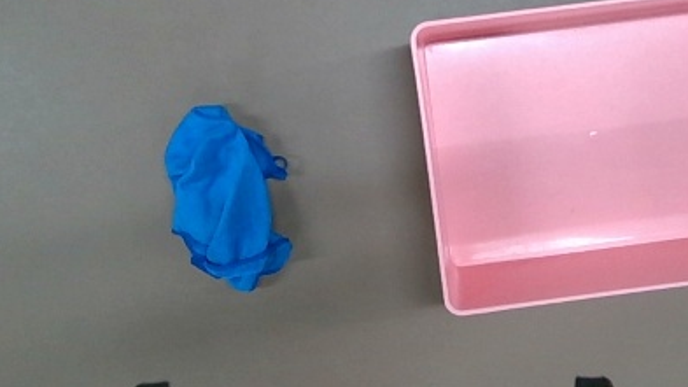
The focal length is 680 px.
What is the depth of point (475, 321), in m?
0.656
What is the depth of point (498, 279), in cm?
61.3
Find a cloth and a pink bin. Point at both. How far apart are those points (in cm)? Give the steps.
Cloth: at (219, 163), depth ≈ 59.7 cm
Pink bin: at (620, 146), depth ≈ 63.5 cm
Difference in the image plane ≈ 36.5 cm
Depth difference = 63.5 - 59.7 = 3.8 cm
Straight-line distance = √(difference in the image plane² + depth difference²) = √(36.5² + 3.8²) = 36.7 cm
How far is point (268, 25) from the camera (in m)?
0.621
